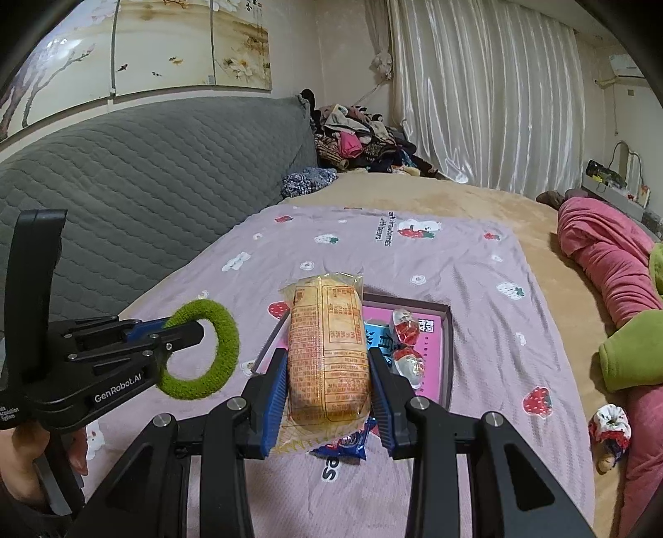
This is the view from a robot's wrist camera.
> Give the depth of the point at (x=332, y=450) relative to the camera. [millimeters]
272 mm
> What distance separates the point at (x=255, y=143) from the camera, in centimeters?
104.0 cm
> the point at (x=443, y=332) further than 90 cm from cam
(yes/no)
No
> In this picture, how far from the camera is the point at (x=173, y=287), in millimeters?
595 mm
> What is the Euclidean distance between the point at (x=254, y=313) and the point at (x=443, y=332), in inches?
14.9 in
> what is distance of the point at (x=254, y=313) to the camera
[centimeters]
52.0 cm
